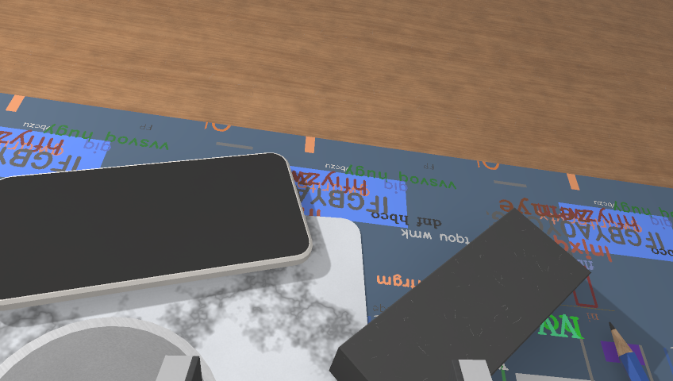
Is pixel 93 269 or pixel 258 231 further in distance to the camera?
pixel 258 231

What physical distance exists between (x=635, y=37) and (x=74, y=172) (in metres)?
2.29

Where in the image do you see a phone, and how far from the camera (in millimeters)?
(146, 227), 282 millimeters

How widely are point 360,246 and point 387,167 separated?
6.4cm

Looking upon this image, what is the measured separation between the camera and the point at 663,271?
0.33 m

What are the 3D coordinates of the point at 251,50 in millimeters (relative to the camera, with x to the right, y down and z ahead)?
(-254, -421, 1676)

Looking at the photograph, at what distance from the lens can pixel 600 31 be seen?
2.10m

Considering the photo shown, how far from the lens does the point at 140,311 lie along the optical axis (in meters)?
0.26

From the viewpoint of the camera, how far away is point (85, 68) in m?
1.51

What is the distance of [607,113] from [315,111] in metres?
0.95

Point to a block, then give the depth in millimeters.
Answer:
(466,308), 261 millimeters

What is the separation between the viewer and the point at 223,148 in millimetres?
336

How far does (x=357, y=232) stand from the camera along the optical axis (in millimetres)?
312

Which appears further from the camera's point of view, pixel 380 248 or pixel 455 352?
pixel 380 248

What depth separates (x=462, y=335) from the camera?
0.25 meters

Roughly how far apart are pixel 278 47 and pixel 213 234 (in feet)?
4.92

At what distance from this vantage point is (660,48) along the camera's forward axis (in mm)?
2099

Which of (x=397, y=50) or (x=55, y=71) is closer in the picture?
(x=55, y=71)

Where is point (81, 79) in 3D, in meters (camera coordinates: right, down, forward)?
(-0.676, -0.293, 1.477)
